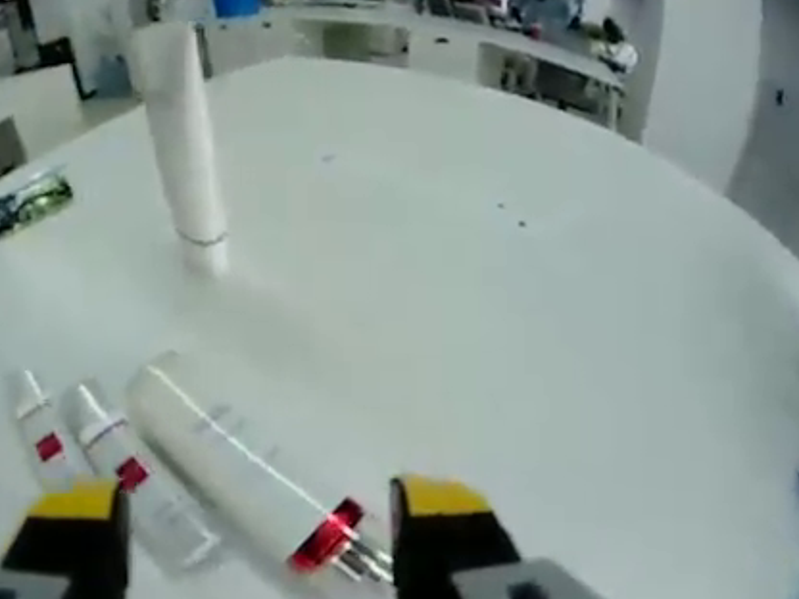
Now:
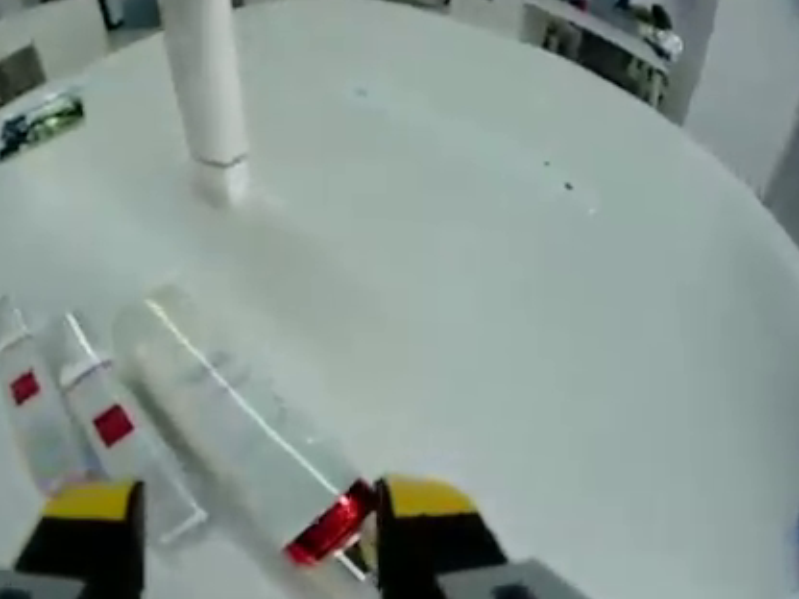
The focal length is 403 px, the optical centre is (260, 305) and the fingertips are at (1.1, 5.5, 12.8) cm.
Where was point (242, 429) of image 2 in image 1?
[243, 468]
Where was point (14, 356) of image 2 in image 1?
[35, 421]
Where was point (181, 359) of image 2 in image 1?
[185, 415]
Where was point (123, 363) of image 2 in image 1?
[136, 422]
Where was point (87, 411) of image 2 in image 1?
[107, 464]
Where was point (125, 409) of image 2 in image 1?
[140, 460]
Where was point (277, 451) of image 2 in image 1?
[275, 484]
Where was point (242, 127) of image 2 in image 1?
[223, 208]
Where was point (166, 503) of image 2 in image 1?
[182, 533]
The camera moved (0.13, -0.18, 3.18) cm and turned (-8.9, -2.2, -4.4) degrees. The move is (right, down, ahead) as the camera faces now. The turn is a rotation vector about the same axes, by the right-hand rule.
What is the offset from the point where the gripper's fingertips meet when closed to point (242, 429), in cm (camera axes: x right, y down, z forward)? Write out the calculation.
Same point in image 1: (243, 468)
Lens distortion: too large to triangulate
Depth ≈ 13.9 cm
Right of the camera = (x - centre x) * depth / focal length = (242 - 260) * 13.9 / 403 = -0.6 cm
Down from the camera = (y - centre y) * depth / focal length = (429 - 305) * 13.9 / 403 = 4.3 cm
From the fingertips = (right, down, depth) - fingertips = (-0.6, 4.3, 13.9) - (1.1, 5.5, 12.8) = (-1.7, -1.2, 1.1) cm
Between the fingers? maybe
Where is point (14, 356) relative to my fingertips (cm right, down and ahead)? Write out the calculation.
Same point in image 1: (35, 421)
Lens distortion: large, but it has little effect on this depth
With the camera's turn undone = (35, 421) rotated by (8.9, 2.2, 4.4) degrees = (55, 338)
Shift in x = 55 - 14 = 41 px
Pixels from centre = 55 - 260 = -205 px
Depth = (focal length * move right - pixels from centre * move ahead) / shift = (403 * 0.13 - (-205) * 3.18) / 41 = (52.39 - (-651.9)) / 41 = 704.29 / 41 = 17.2 cm
Right of the camera ≈ -12.2 cm
Down from the camera ≈ 2.5 cm
From the fingertips = (right, down, depth) - fingertips = (-12.2, 2.5, 17.2) - (1.1, 5.5, 12.8) = (-13.3, -3.0, 4.4) cm
Between the fingers? no
